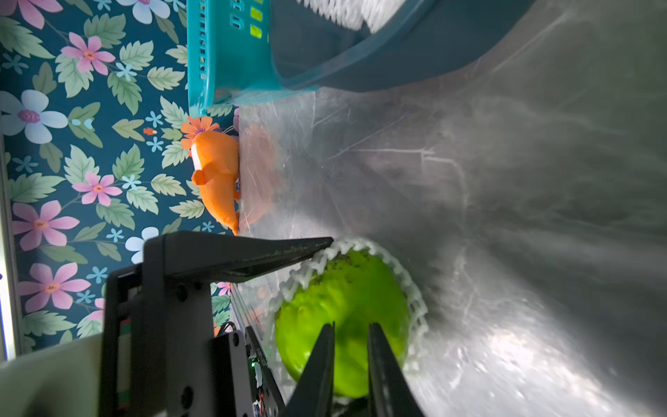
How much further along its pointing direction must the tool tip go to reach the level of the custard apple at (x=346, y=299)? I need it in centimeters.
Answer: 2.1 cm
